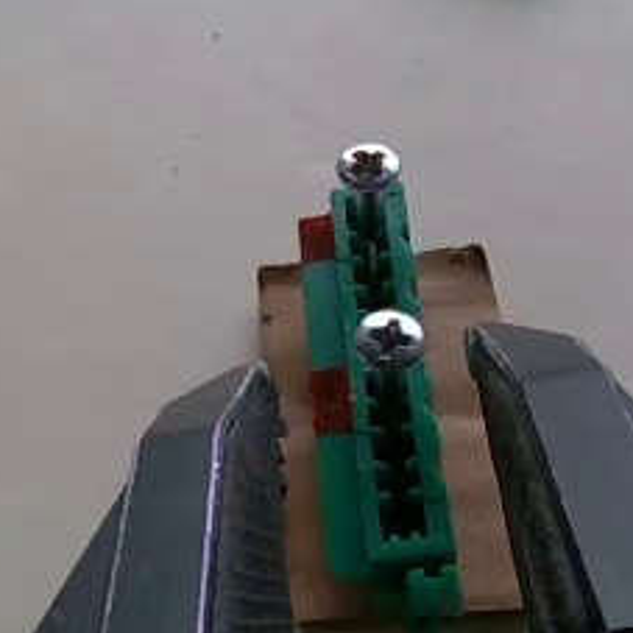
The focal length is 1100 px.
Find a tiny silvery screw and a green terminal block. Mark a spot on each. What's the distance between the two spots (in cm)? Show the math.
Tiny silvery screw: at (391, 341), depth ≈ 10.5 cm
Green terminal block: at (386, 500), depth ≈ 10.1 cm
Offset in the image plane ≈ 1.5 cm
Depth offset = 10.5 - 10.1 = 0.4 cm
Straight-line distance = sqrt(offset in the image plane^2 + depth offset^2) = sqrt(1.5^2 + 0.4^2) = 1.6 cm
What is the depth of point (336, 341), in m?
0.114
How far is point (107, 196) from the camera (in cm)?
13.9
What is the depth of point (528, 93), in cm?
14.2
